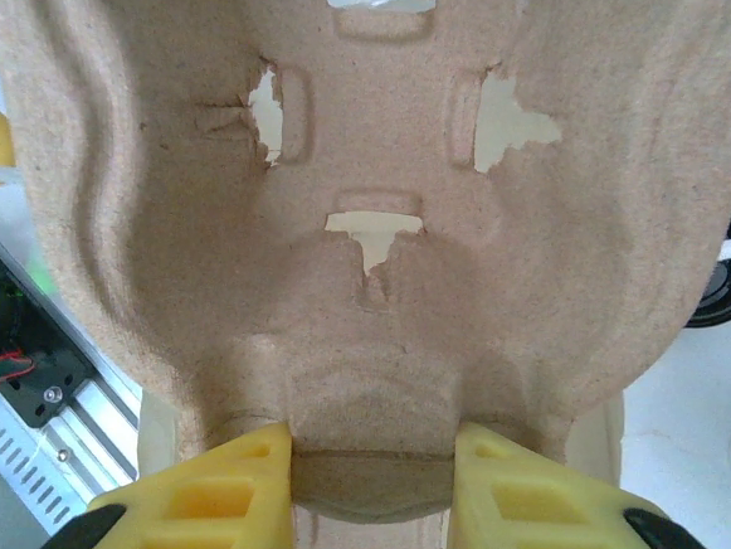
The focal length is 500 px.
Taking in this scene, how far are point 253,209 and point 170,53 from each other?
0.121ft

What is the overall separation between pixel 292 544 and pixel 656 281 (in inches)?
2.77

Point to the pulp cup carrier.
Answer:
(369, 226)

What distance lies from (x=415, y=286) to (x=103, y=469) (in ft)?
1.34

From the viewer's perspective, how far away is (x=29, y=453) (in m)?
0.41

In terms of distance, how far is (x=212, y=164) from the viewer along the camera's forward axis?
0.09m

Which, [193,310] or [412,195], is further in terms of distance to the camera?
[412,195]

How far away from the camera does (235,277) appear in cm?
9.8

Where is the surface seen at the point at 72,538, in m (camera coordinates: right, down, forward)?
(-0.034, 0.031, 0.057)

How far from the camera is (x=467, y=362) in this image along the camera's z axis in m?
0.09

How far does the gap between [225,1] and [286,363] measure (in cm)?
6.6

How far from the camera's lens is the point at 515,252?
0.10 m

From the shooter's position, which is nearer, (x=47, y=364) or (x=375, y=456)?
(x=375, y=456)

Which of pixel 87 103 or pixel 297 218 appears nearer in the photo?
pixel 87 103

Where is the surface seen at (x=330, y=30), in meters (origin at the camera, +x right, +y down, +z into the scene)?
(-0.007, -0.050, 0.102)

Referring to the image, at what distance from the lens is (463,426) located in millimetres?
90

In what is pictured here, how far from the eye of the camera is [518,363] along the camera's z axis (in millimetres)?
92

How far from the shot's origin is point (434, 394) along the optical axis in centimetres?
8.5
